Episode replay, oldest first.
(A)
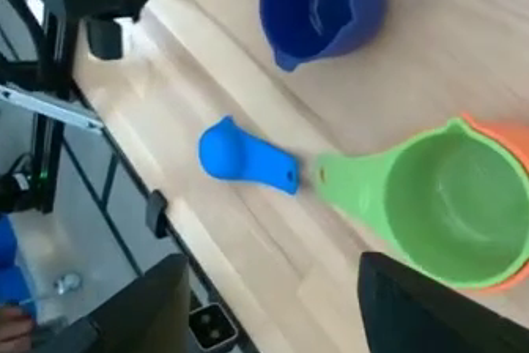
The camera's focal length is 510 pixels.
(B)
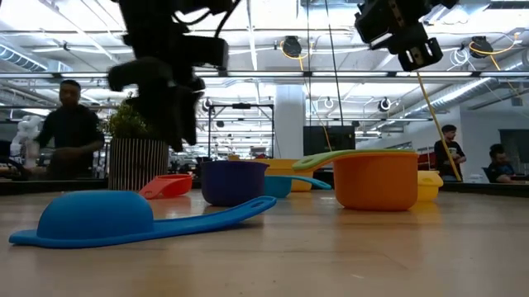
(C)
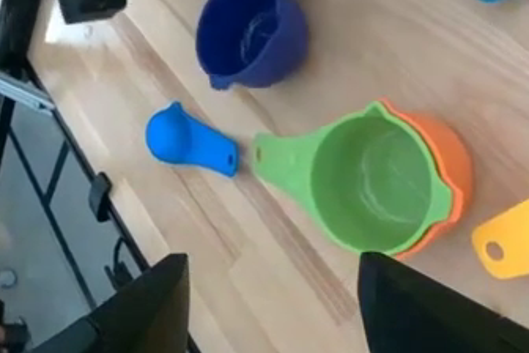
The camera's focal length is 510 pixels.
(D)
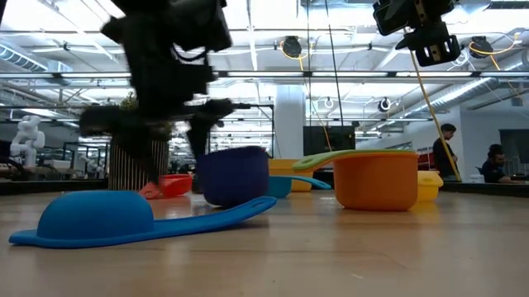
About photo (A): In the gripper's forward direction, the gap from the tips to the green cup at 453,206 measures 17.2 cm.
